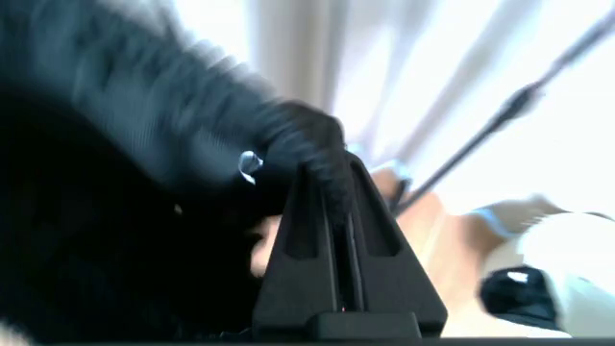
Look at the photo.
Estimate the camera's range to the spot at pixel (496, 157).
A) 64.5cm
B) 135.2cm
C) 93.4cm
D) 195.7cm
C
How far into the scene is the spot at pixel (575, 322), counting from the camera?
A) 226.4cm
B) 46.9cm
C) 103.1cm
C
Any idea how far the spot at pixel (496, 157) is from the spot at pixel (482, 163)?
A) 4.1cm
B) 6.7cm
B
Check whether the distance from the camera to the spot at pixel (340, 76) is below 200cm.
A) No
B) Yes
B
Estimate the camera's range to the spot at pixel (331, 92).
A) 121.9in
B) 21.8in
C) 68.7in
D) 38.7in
D
